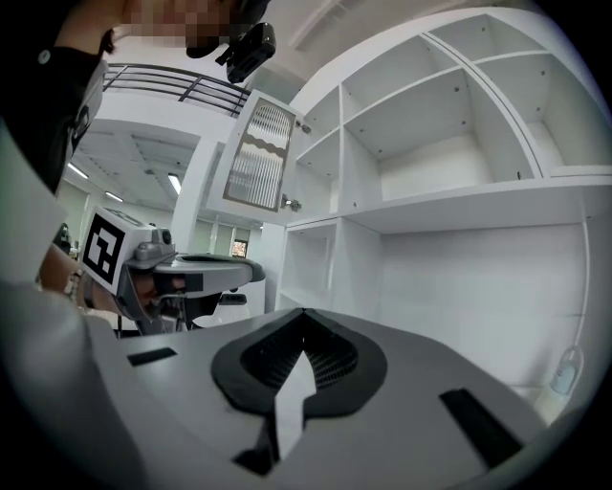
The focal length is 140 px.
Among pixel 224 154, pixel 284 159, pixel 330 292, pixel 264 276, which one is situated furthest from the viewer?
pixel 264 276

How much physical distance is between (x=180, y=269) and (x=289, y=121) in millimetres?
784

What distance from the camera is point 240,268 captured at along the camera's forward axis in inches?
5.70

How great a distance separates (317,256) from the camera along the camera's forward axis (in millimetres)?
657

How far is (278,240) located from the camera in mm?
1198

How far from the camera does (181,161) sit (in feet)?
6.430

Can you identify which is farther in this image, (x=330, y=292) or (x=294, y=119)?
(x=294, y=119)

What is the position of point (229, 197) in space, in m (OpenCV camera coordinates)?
(-0.262, -0.144, 0.451)

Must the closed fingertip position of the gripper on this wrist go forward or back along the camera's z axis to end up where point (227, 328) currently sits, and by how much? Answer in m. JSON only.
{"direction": "back", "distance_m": 0.037}

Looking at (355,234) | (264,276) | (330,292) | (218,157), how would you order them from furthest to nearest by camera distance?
(218,157) > (264,276) > (355,234) > (330,292)

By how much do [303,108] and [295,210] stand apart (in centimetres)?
156.4

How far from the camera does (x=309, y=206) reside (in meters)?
0.648

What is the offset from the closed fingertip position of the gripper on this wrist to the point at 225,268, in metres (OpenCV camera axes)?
(-0.074, -0.024, 0.027)

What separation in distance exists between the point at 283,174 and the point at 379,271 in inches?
20.91

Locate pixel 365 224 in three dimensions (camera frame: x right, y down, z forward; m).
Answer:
(0.171, -0.043, 0.390)

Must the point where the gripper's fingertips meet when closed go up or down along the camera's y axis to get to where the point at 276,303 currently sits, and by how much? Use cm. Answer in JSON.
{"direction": "down", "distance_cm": 20.3}

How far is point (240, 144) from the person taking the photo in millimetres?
470

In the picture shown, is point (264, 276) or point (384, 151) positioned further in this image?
point (264, 276)

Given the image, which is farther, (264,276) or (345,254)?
(264,276)

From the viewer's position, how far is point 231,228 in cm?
595.7

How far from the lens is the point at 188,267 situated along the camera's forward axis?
0.114 m

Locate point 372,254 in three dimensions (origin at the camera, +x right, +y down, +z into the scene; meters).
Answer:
(0.217, 0.047, 0.441)

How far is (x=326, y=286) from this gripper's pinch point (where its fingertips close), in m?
0.616

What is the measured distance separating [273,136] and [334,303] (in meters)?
0.683

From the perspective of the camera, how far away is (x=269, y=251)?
4.373ft

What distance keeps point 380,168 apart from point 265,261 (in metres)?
1.217

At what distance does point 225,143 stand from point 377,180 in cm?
177.3
